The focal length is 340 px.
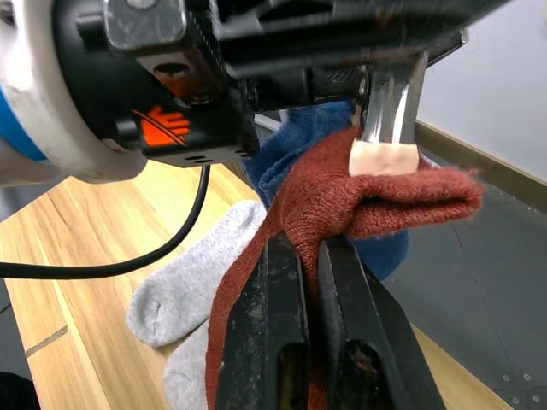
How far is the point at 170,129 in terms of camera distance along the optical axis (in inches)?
3.85

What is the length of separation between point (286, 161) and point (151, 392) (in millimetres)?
265

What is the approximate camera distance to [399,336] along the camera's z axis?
0.06m

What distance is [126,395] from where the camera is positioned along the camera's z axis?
0.30 meters

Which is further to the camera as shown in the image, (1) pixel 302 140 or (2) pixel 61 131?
(1) pixel 302 140

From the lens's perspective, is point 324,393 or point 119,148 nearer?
point 324,393

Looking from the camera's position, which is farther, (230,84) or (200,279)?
(200,279)

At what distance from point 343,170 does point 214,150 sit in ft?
0.13

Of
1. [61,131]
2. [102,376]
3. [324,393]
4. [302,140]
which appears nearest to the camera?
[324,393]

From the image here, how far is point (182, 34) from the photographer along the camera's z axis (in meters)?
0.07

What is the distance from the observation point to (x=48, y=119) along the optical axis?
9.0 cm

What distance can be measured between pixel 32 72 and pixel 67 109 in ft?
0.04

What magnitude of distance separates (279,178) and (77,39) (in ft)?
0.28

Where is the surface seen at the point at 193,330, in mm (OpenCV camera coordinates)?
(-76, 123, 317)

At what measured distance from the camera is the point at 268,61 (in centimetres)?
7.5

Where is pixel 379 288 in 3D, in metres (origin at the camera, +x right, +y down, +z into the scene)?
(0.023, 0.018, 0.070)

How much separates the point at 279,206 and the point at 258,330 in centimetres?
4.6

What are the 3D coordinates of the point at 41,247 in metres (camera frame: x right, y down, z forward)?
(-0.295, 0.057, 0.419)

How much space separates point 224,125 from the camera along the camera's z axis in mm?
98

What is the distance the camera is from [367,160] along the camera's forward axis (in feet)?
0.29

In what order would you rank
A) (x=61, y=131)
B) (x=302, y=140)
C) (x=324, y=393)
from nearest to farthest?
(x=324, y=393) < (x=61, y=131) < (x=302, y=140)

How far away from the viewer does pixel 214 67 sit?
0.270 feet
